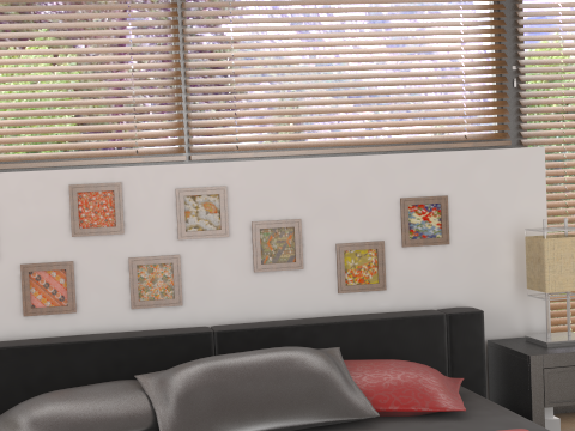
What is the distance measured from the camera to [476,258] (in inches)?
173

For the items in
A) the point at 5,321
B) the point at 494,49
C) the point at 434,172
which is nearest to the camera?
the point at 5,321

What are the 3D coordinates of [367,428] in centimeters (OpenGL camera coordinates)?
(26, -69, -344)

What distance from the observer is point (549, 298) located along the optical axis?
14.7ft

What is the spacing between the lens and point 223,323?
13.7 feet

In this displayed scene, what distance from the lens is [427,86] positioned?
15.4 feet

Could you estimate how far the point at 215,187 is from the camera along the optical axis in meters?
4.14

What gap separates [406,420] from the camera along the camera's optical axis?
352 centimetres

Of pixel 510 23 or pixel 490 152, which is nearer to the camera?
pixel 490 152

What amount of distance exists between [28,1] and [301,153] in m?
1.27

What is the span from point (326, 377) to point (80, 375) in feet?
3.18

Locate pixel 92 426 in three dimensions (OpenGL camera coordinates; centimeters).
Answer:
(-61, -66, -329)

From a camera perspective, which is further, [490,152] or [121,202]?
[490,152]

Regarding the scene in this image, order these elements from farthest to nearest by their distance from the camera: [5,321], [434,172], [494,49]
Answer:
[494,49] → [434,172] → [5,321]

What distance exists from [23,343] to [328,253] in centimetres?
124

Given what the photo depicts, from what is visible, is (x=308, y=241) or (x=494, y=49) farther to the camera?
(x=494, y=49)

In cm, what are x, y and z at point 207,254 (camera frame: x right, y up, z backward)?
(-31, -15, -416)

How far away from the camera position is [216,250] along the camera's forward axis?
164 inches

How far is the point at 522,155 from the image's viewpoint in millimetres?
4424

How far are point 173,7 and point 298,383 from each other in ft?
5.72

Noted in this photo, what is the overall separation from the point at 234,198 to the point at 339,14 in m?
0.99

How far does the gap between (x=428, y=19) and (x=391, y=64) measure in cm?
27

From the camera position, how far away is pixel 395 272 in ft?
14.2
